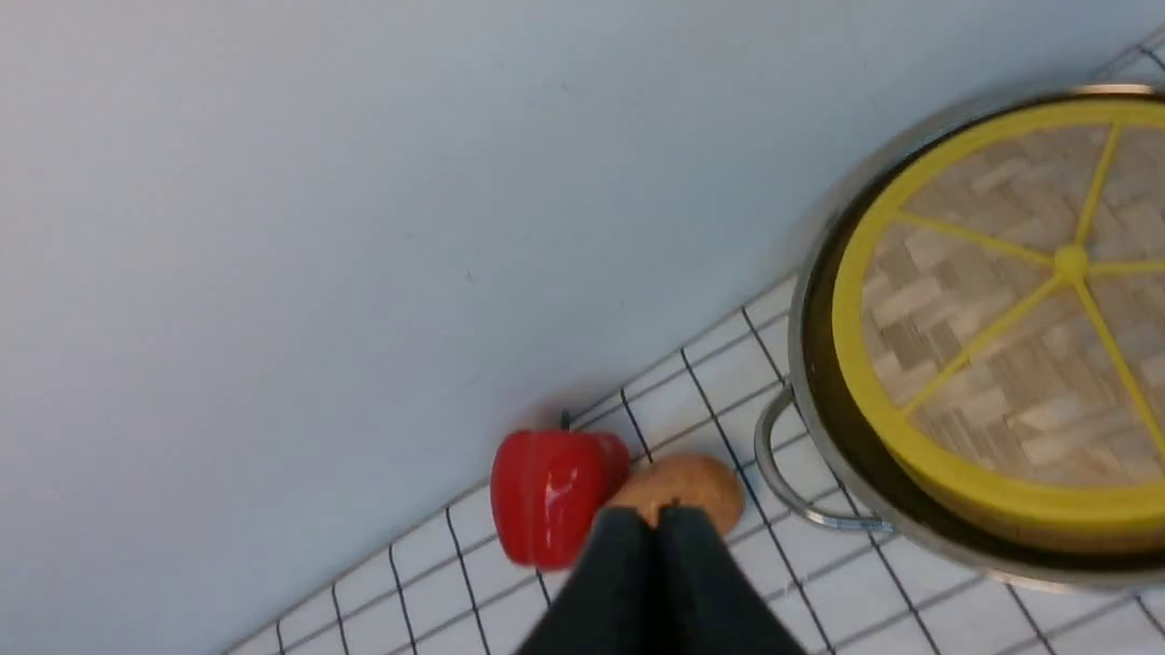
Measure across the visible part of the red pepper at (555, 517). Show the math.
True span ~ 8.5 cm
Opposite edges: (550, 571), (565, 428)
Apparent span = sqrt((565 - 550)**2 + (571 - 428)**2) = 144 px
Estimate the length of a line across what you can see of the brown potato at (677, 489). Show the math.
True span ~ 6.5 cm
Opposite edges: (626, 482), (743, 498)
Apparent span = sqrt((743 - 626)**2 + (498 - 482)**2) = 118 px
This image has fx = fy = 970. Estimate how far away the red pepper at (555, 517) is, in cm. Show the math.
Depth = focal length * true span / apparent span = 970 * 8.5 / 144 = 57.3 cm
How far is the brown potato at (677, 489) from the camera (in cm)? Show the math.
Depth = focal length * true span / apparent span = 970 * 6.5 / 118 = 53.4 cm
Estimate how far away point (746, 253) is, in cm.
56.5
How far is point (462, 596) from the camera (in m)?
0.62
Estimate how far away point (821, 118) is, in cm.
49.5
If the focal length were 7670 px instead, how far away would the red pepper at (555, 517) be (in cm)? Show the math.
Depth = focal length * true span / apparent span = 7670 * 8.5 / 144 = 452.7 cm
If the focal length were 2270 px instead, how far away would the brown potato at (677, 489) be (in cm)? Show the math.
Depth = focal length * true span / apparent span = 2270 * 6.5 / 118 = 125.0 cm
